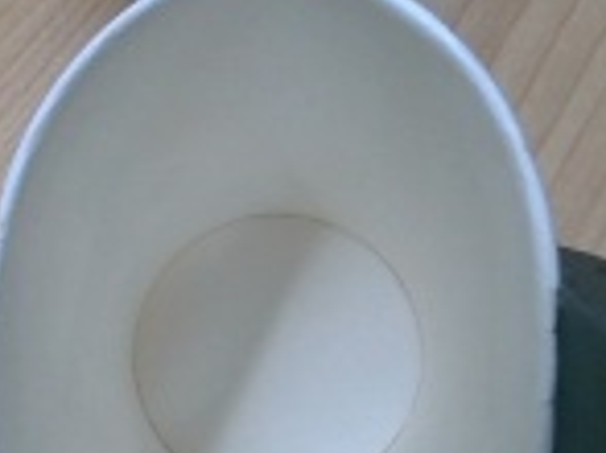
Say how far the point at [216, 426] is from the single paper cup near [265, 380].
=> 1.2 cm.
Depth to the point at [224, 422], please.
=> 15.7 cm.
